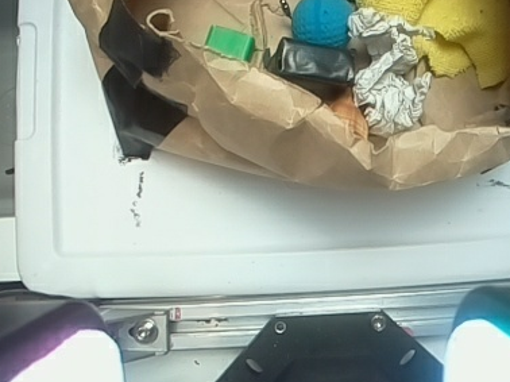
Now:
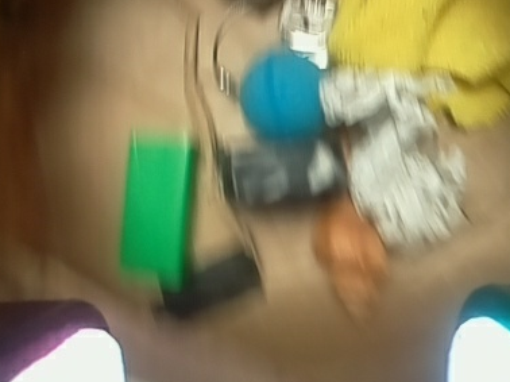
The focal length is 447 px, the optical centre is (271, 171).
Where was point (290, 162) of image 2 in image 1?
[321, 57]
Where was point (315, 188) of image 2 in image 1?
[333, 75]
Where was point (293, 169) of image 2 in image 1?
[322, 61]
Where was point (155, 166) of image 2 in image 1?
[223, 52]
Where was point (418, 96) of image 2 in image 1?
[410, 38]
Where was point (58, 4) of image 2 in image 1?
out of view
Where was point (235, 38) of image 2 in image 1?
out of view
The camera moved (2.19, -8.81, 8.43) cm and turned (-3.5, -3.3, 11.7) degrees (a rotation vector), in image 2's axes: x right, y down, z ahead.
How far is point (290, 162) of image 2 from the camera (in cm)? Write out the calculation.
Match in image 1: (321, 57)
Lens distortion: small
Corrected for the turn = (321, 57) rotated by (3.5, 3.3, -11.7) degrees = (321, 16)
Shift in y = 16 - 162 = -146 px
Pixels from centre = 16 - 171 = -155 px
Depth = (focal length * move down - pixels from centre * move ahead) / shift = (447 * (-8.81) - (-155) * 8.43) / (-146) = (-3938.07 - (-1306.65)) / (-146) = -2631.42 / (-146) = 18.0 cm
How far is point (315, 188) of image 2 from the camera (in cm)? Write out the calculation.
Match in image 1: (333, 75)
Lens distortion: small
Corrected for the turn = (333, 75) rotated by (3.5, 3.3, -11.7) degrees = (336, 32)
Shift in y = 32 - 188 = -156 px
Pixels from centre = 32 - 171 = -139 px
Depth = (focal length * move down - pixels from centre * move ahead) / shift = (447 * (-8.81) - (-139) * 8.43) / (-156) = (-3938.07 - (-1171.77)) / (-156) = -2766.3 / (-156) = 17.7 cm
